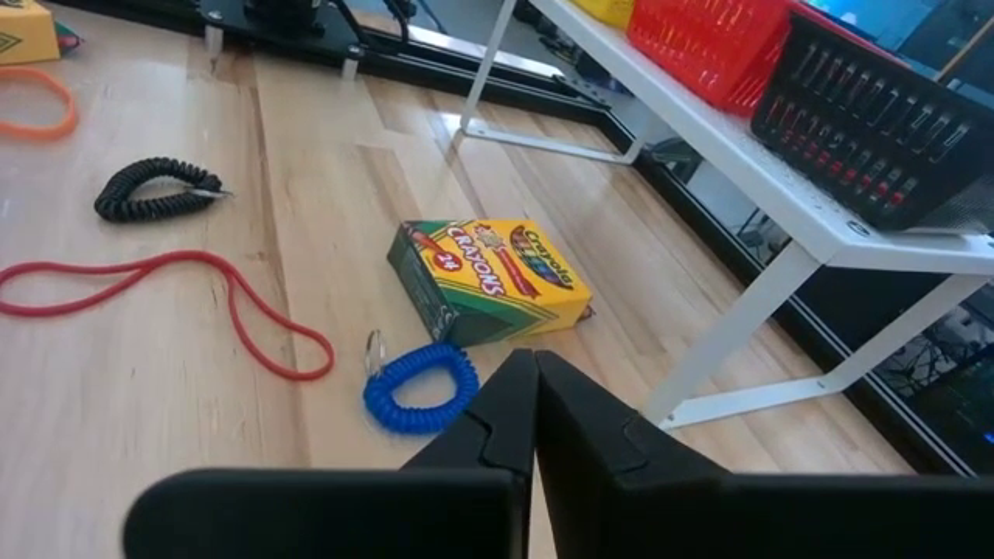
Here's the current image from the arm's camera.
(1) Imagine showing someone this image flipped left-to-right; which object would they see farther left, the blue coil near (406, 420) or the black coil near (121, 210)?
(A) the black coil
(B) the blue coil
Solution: B
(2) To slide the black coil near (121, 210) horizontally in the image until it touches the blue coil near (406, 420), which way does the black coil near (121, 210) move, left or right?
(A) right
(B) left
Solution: A
